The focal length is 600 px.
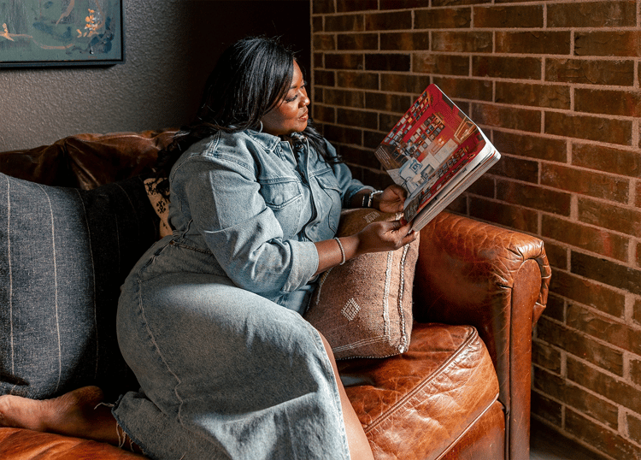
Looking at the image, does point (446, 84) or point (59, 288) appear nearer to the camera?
point (59, 288)

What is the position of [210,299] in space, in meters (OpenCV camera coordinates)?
(-0.25, 0.16, 1.37)

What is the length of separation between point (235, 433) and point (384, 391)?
0.39 meters

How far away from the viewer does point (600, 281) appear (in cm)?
176

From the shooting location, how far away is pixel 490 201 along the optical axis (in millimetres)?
2057

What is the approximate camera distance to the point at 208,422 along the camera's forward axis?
127 centimetres

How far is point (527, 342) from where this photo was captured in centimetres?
168

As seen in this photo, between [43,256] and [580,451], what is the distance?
5.58ft

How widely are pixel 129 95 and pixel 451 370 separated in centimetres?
161

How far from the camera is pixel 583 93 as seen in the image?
169 centimetres

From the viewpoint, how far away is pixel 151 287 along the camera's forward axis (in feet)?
4.79

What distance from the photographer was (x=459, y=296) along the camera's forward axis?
5.44 feet

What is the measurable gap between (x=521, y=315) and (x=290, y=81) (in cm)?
89

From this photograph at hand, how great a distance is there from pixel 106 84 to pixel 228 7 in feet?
2.00

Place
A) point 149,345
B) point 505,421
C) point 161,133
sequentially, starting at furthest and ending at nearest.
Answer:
point 161,133 > point 505,421 > point 149,345

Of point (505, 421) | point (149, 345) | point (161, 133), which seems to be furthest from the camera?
point (161, 133)

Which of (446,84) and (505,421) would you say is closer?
(505,421)

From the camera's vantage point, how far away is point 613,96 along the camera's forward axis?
63.7 inches

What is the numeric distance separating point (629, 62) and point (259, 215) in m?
1.04

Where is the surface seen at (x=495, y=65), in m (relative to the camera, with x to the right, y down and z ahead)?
(0.56, -0.53, 1.93)

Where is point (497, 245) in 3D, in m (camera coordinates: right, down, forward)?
(0.48, 0.04, 1.62)

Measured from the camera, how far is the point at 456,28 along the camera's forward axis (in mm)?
2029
